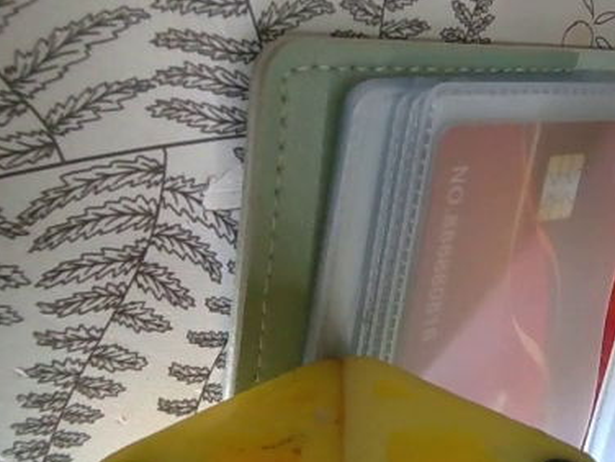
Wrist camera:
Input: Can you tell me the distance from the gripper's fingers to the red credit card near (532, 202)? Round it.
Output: 0.04 meters.
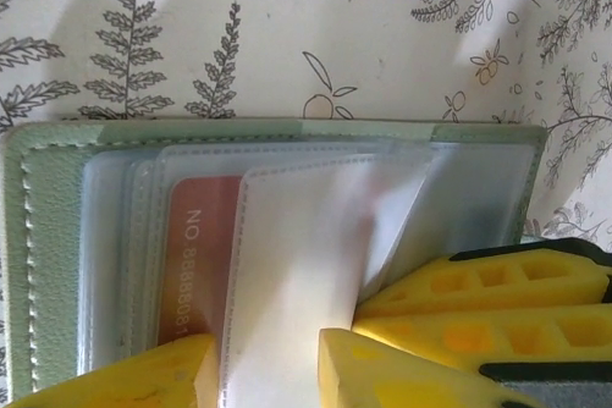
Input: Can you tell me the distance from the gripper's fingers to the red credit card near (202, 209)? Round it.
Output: 0.03 meters.
